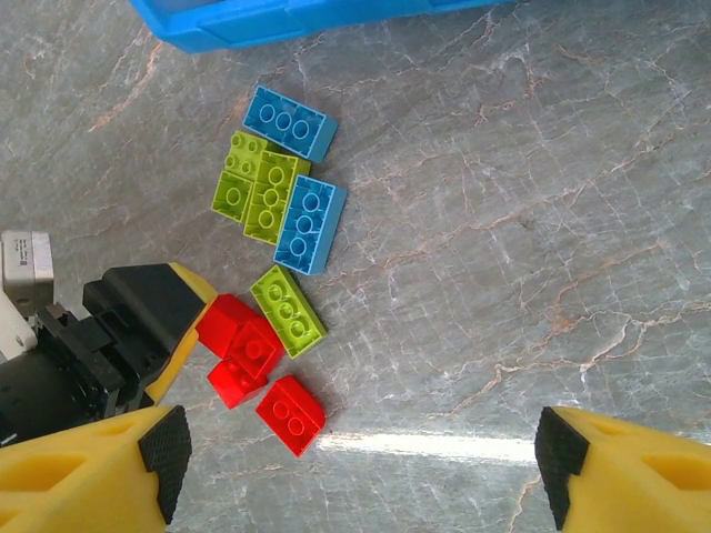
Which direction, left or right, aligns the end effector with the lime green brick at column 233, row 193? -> Left!
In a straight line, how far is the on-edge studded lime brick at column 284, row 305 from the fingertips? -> That's about 23.8 centimetres.
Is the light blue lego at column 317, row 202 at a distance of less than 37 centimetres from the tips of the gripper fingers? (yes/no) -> Yes.
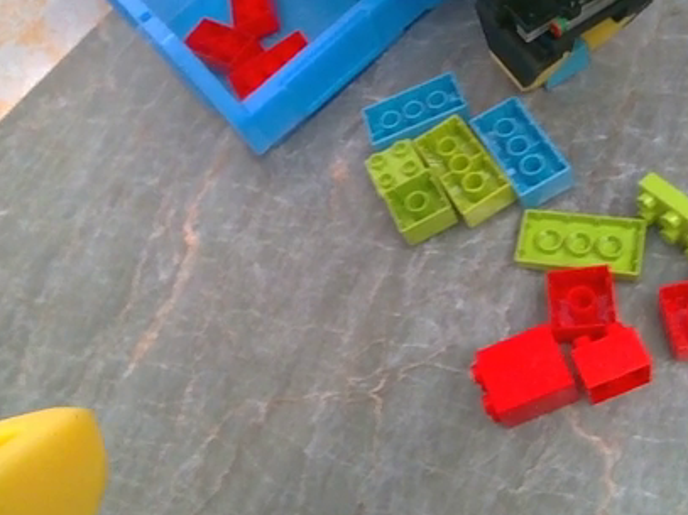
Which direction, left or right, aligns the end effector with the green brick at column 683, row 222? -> Right!
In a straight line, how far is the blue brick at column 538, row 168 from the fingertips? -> That's about 29.9 centimetres.
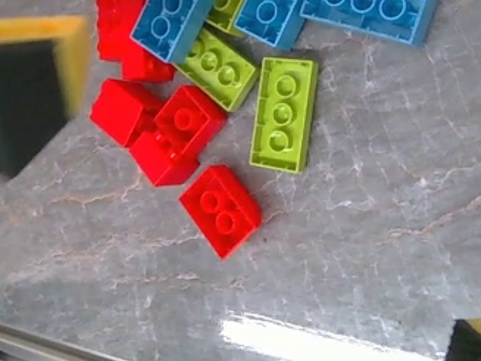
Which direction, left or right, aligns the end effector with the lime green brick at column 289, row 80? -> Right!
